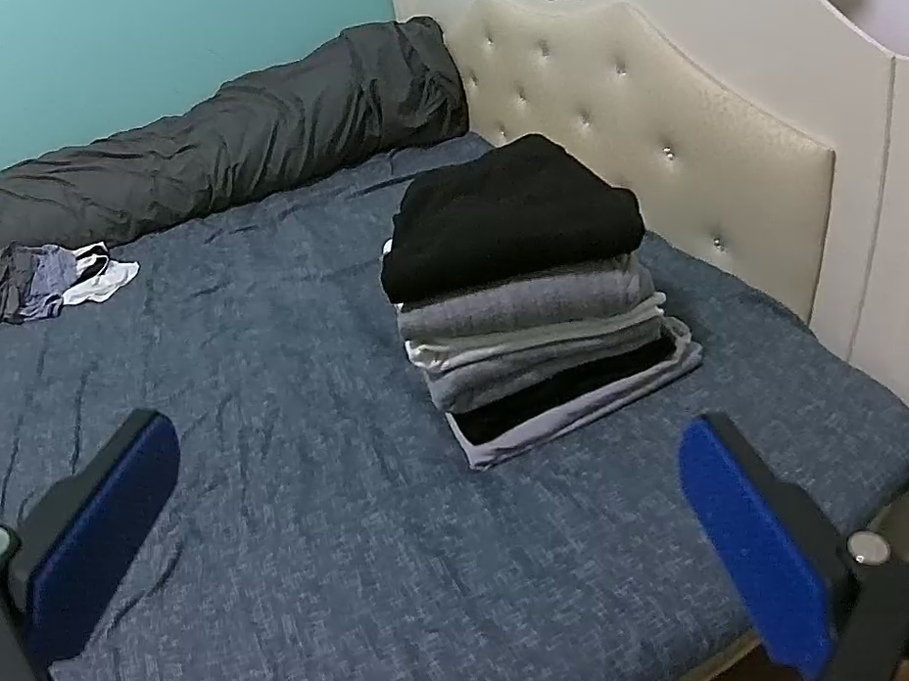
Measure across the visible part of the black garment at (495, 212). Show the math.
Physical size ≈ 21.2 cm
Endpoints: (393, 236), (610, 186)
Apparent size = sqrt((610 - 393)^2 + (236 - 186)^2) = 223 px
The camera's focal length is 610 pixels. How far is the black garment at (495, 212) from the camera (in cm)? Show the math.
Depth = focal length * physical size / apparent size = 610 * 21.2 / 223 = 58.0 cm
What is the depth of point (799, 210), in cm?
58.2
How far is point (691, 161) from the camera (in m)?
0.727
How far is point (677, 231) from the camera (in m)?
0.796
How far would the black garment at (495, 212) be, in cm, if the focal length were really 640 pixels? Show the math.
Depth = focal length * physical size / apparent size = 640 * 21.2 / 223 = 60.8 cm
